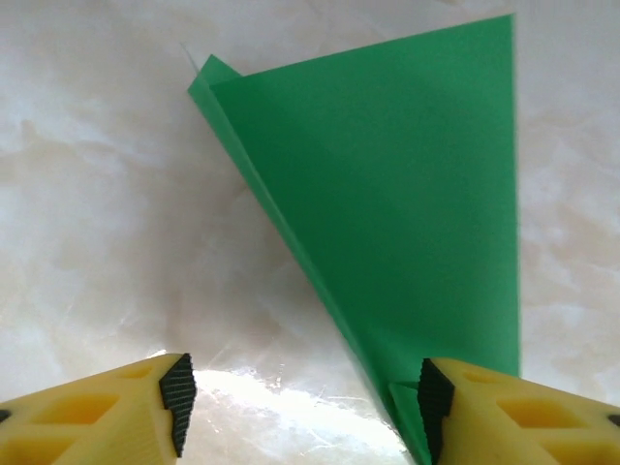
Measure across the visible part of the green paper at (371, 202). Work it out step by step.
Actual size ≈ 12.2 cm
Endpoints: (350, 51), (404, 439)
Size in the image = sqrt((404 - 350)^2 + (439 - 51)^2) = 392 px
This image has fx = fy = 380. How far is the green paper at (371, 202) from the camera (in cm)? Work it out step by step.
Distance = focal length * actual size / size in the image = 380 * 12.2 / 392 = 11.8 cm
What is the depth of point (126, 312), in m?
0.12
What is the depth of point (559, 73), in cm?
11.1
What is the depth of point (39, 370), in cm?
11.7
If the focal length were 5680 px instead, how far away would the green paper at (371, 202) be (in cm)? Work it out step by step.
Distance = focal length * actual size / size in the image = 5680 * 12.2 / 392 = 176.8 cm
